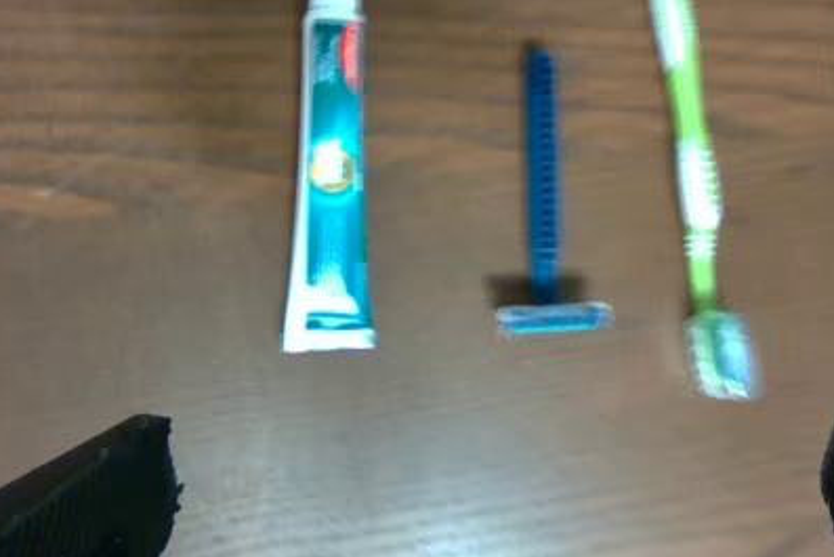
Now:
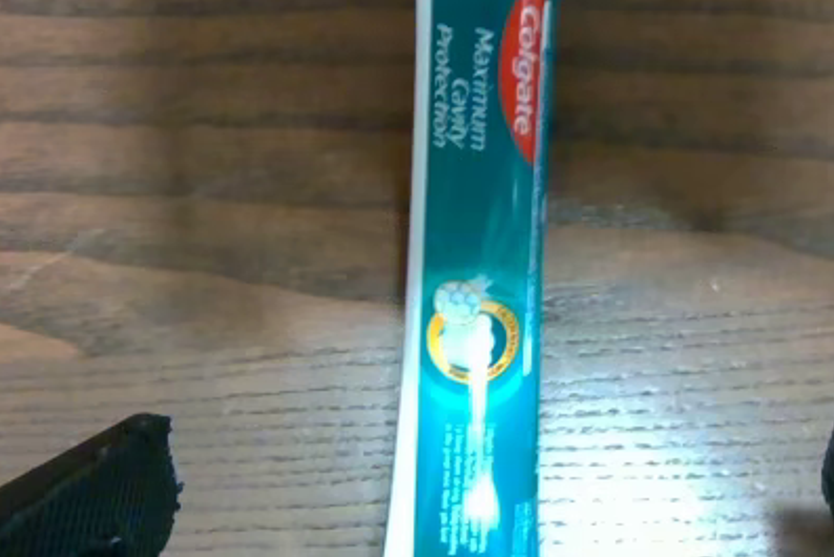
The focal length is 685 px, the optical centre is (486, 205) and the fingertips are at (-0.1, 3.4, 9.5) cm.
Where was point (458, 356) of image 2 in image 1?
[326, 179]
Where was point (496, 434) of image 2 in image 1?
[344, 220]
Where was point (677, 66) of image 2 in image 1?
[416, 63]
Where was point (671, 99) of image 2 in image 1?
[414, 78]
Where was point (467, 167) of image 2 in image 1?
[328, 91]
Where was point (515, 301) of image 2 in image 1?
[352, 153]
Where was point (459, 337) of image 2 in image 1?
[326, 169]
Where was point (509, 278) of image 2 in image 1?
[348, 141]
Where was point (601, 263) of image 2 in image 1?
[389, 153]
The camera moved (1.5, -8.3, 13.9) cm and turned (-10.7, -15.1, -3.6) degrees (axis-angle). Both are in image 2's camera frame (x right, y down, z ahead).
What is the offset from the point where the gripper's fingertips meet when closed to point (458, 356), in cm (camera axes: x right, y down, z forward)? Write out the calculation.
Same point in image 1: (326, 179)
Lens distortion: small
Corrected for the turn = (326, 179) rotated by (10.7, 15.1, 3.6) degrees = (514, 46)
Parallax in y = 46 - 356 = -310 px
Pixels from centre = 46 - 205 = -159 px
Depth = (focal length * move down - pixels from centre * move ahead) / parallax = (685 * (-8.3) - (-159) * 13.9) / (-310) = (-5685.5 - (-2210.1)) / (-310) = -3475.4 / (-310) = 11.2 cm
Right of the camera = (x - centre x) * depth / focal length = (458 - 486) * 11.2 / 685 = -0.5 cm
Down from the camera = (y - centre y) * depth / focal length = (356 - 205) * 11.2 / 685 = 2.5 cm
From the fingertips = (right, down, depth) - fingertips = (-0.5, 2.5, 11.2) - (-0.1, 3.4, 9.5) = (-0.4, -0.9, 1.7) cm
Would closing now pinch that exact spot? no
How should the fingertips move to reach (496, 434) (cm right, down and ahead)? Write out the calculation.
Same point in image 1: (344, 220)
Lens distortion: small
Corrected for the turn = (344, 220) rotated by (10.7, 15.1, 3.6) degrees = (530, 88)
Parallax in y = 88 - 434 = -346 px
Pixels from centre = 88 - 205 = -117 px
Depth = (focal length * move down - pixels from centre * move ahead) / parallax = (685 * (-8.3) - (-117) * 13.9) / (-346) = (-5685.5 - (-1626.3)) / (-346) = -4059.2 / (-346) = 11.7 cm
Right of the camera = (x - centre x) * depth / focal length = (496 - 486) * 11.7 / 685 = 0.2 cm
Down from the camera = (y - centre y) * depth / focal length = (434 - 205) * 11.7 / 685 = 3.9 cm
From the fingertips = (right, down, depth) - fingertips = (0.2, 3.9, 11.7) - (-0.1, 3.4, 9.5) = (0.3, 0.5, 2.2) cm
Would closing now pinch that exact spot? no
